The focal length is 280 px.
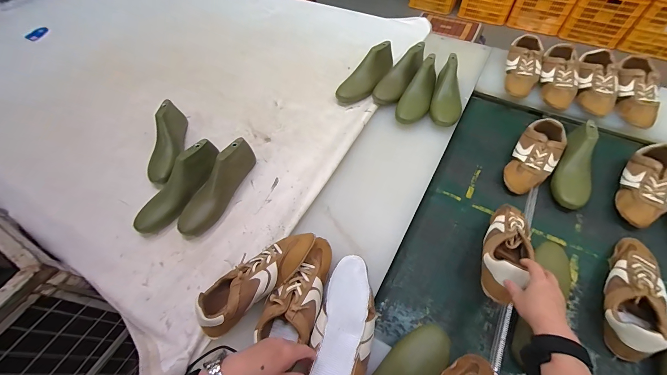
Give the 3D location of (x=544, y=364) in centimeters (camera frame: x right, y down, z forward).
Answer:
(26.0, 21.8, 35.1)

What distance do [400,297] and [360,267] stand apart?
0.402 ft

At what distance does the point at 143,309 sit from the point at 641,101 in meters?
1.377

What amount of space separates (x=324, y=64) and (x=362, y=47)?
0.177m

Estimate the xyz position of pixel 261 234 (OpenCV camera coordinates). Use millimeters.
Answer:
(-171, 114, 681)

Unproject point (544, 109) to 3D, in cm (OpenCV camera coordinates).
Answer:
(64.7, -23.8, 87.2)

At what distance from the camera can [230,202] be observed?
736mm

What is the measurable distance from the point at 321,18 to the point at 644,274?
1.292 metres

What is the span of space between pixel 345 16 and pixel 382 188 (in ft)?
2.879

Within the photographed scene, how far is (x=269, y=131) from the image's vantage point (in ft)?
2.897

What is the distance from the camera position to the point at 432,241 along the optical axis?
0.705m

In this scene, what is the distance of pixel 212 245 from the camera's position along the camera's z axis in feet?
2.216

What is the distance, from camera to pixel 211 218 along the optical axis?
702 millimetres

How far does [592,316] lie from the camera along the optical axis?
594 mm

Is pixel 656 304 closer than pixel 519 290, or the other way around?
pixel 519 290

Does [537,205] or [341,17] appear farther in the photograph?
[341,17]

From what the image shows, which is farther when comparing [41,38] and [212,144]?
[41,38]

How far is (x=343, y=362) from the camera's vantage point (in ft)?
1.541

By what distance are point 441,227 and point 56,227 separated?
1032mm

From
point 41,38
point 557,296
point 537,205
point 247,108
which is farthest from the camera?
point 41,38

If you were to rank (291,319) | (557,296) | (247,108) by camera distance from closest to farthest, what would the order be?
1. (557,296)
2. (291,319)
3. (247,108)

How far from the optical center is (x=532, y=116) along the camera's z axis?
92.4 centimetres

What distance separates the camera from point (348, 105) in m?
0.919
